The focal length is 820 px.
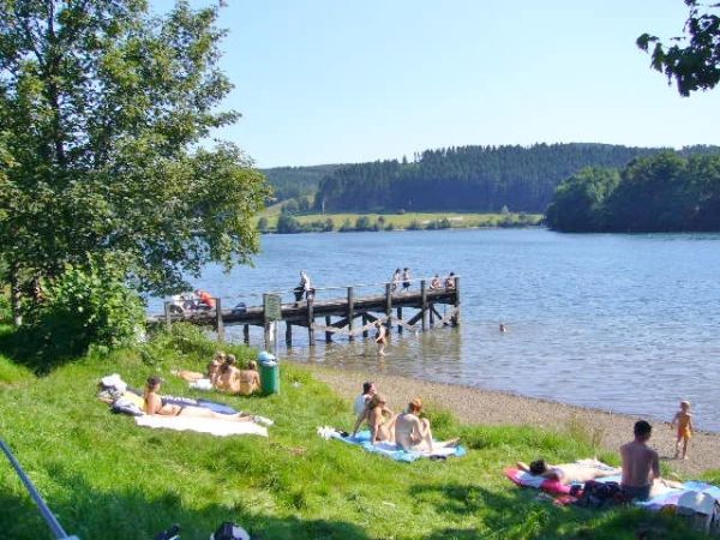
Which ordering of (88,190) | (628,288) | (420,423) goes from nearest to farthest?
(420,423)
(88,190)
(628,288)

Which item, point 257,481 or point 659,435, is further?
point 659,435

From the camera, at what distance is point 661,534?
27.6ft

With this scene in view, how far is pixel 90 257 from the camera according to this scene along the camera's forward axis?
1673cm

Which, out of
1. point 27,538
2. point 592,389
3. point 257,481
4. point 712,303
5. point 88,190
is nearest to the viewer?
point 27,538

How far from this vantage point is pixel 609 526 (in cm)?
869

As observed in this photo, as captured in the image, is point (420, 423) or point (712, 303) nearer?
point (420, 423)

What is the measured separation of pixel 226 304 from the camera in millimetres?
51031

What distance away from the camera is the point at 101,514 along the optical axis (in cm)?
708

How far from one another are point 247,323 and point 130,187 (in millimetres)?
15934

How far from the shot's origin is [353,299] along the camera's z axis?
37.1 m

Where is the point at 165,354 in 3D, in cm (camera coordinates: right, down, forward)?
(-429, 186, 1805)

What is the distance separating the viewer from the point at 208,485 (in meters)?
9.22

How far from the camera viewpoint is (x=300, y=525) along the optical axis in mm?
8469

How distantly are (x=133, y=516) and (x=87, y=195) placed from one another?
1037cm

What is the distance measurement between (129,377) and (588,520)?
29.4 ft

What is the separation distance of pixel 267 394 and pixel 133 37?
8286 millimetres

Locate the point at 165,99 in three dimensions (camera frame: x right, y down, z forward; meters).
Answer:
(-4.38, -3.84, 18.42)

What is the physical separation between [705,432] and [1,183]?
16.9 m

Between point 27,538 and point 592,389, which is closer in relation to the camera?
point 27,538

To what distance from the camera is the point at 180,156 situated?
18781 millimetres

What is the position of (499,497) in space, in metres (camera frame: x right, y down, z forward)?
(1.86, 3.03, 10.92)

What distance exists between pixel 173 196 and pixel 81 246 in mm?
2226
